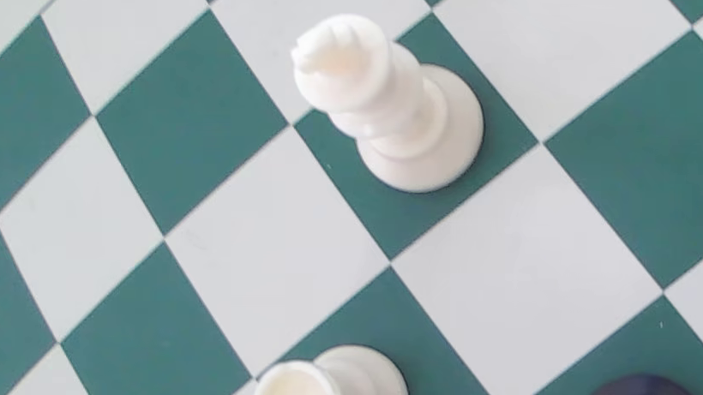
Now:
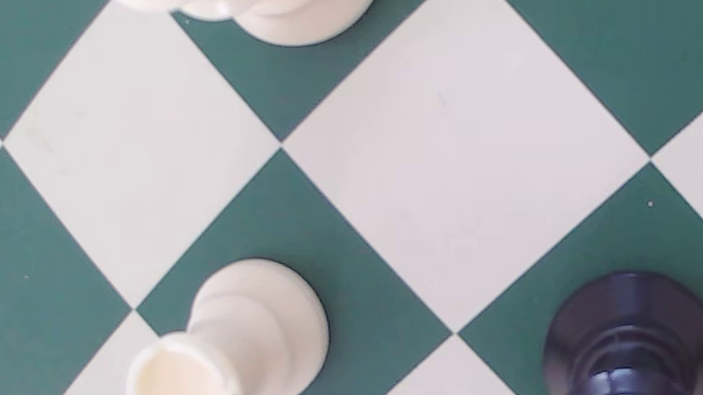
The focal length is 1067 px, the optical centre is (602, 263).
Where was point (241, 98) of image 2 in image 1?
[363, 225]
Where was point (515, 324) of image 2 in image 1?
out of view
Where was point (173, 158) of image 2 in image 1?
[305, 265]
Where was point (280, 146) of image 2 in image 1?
[390, 264]
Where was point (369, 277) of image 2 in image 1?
[446, 368]
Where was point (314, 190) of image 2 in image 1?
[412, 300]
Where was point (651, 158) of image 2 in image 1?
[663, 292]
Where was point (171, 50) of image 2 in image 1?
[313, 186]
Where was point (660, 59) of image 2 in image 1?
[674, 219]
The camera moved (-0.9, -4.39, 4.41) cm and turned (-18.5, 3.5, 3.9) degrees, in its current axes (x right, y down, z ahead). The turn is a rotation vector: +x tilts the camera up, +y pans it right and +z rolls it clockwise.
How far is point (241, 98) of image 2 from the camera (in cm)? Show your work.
Same point in image 1: (363, 225)
Lens distortion: too large to triangulate
Estimated depth ≈ 14.5 cm
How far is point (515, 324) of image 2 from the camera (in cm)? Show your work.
Same point in image 1: out of view, so can't triangulate
Estimated depth ≈ 15.1 cm
